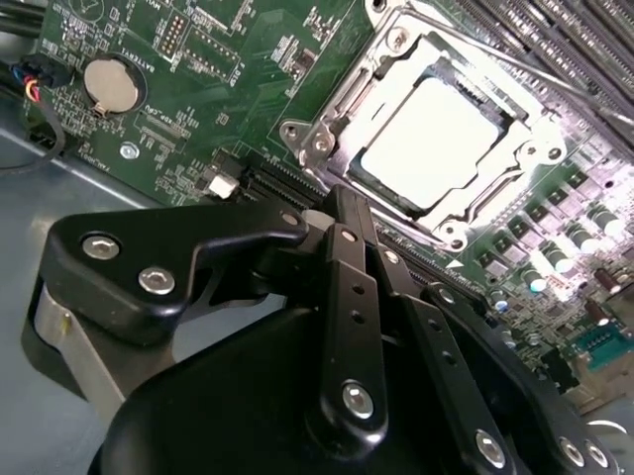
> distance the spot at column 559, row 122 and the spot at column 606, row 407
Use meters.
Looks like 0.152 meters.
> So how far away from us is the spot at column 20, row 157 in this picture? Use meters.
Approximately 0.154 meters.
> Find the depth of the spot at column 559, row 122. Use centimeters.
Depth: 15.3 centimeters.
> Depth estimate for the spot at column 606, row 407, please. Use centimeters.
20.1 centimeters or so.
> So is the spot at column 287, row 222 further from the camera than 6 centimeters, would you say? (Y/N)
Y
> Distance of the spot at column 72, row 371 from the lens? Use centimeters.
Depth: 7.3 centimeters.
